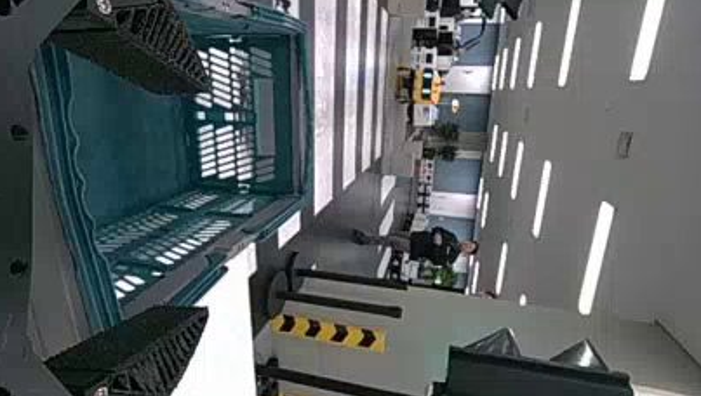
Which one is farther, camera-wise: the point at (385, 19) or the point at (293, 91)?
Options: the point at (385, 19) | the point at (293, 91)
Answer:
the point at (385, 19)
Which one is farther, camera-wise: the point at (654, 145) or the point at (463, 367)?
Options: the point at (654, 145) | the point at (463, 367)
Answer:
the point at (654, 145)
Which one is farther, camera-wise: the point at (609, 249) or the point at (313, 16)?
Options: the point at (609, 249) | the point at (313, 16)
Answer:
the point at (609, 249)
